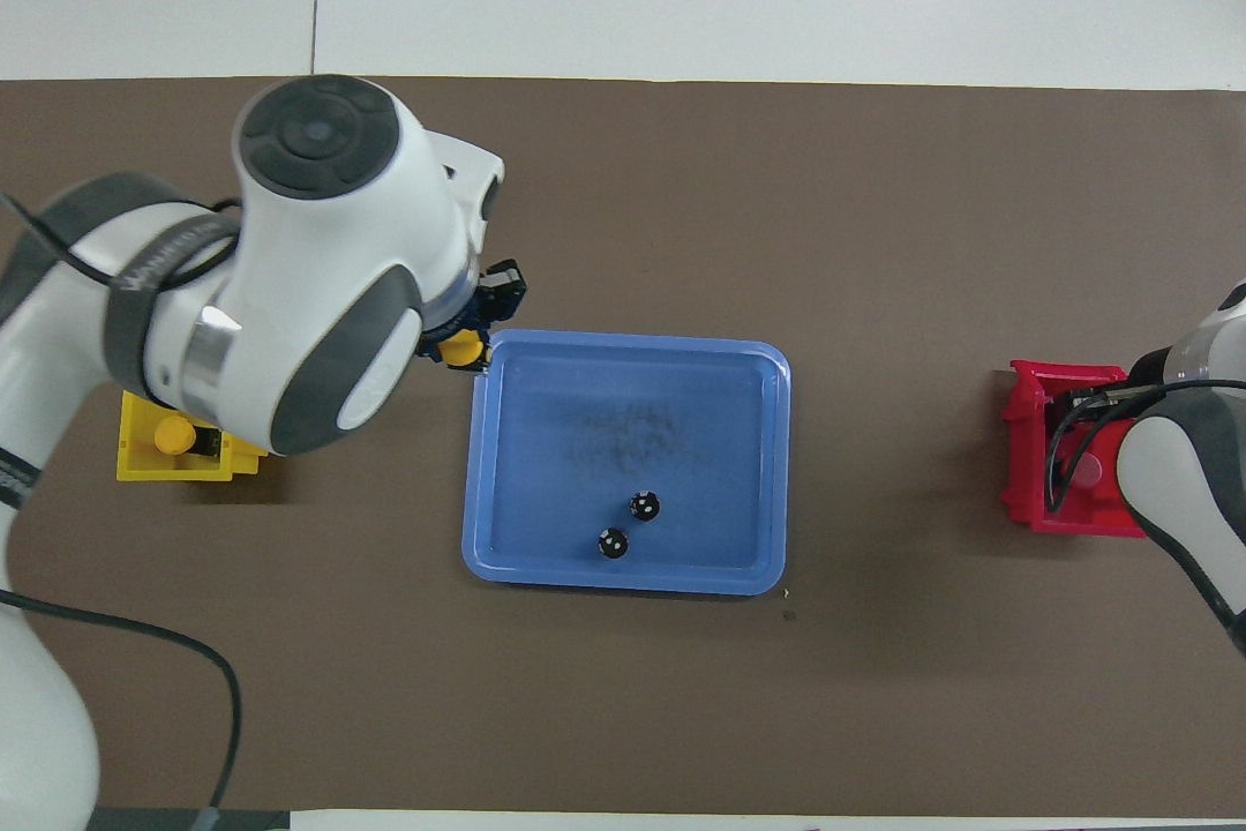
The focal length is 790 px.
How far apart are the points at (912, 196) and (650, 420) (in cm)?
38.7
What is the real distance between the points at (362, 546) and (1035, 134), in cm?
87.0
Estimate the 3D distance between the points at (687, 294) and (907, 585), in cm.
39.2
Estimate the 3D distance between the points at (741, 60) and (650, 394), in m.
0.401
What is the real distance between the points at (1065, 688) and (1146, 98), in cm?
65.9
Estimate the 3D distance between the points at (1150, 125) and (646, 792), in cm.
91.5
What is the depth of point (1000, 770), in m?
0.813
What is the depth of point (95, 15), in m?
0.918
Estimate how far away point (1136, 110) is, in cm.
89.1
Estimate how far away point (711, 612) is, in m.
0.837
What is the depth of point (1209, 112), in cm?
88.5
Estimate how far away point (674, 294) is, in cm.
87.6
